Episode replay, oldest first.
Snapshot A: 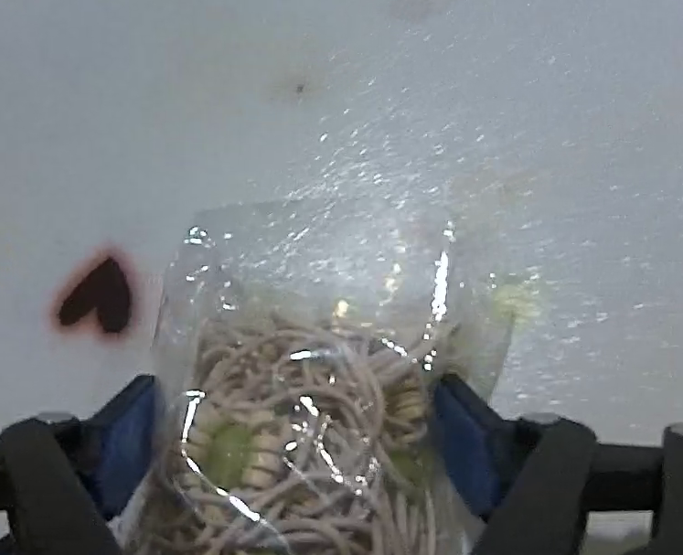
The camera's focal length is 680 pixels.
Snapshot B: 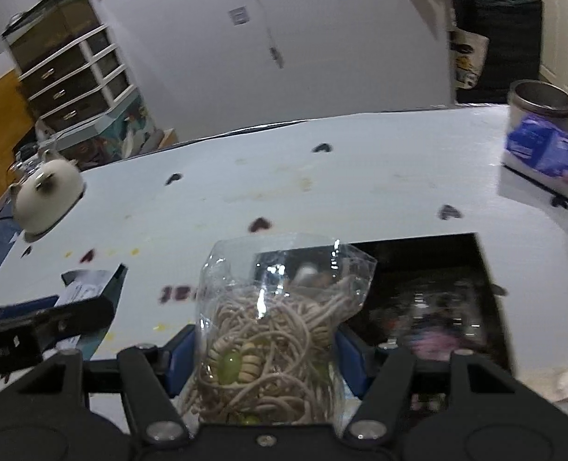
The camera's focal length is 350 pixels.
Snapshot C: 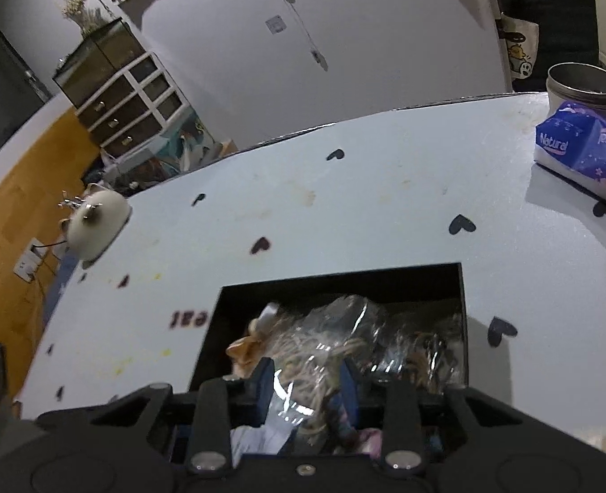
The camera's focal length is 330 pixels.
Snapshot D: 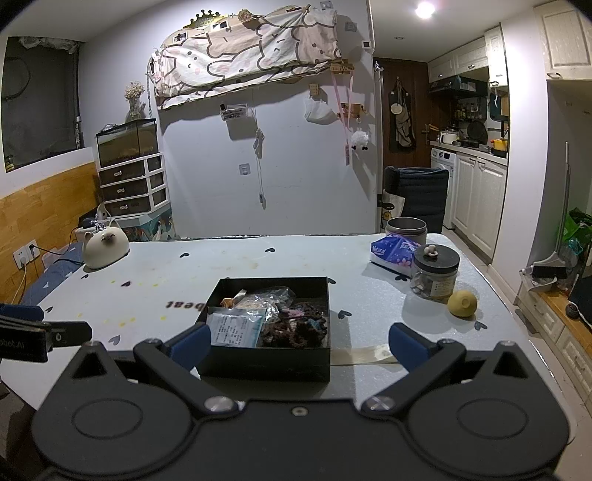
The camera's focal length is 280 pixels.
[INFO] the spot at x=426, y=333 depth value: 43 centimeters
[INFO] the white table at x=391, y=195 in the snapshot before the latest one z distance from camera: 37 centimeters
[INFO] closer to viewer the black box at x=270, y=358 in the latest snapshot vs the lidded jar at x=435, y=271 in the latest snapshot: the black box
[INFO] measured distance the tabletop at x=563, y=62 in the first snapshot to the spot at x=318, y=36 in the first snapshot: 8 centimeters
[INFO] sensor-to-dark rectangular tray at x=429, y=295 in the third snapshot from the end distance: 29 centimeters
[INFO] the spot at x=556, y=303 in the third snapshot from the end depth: 26 centimeters
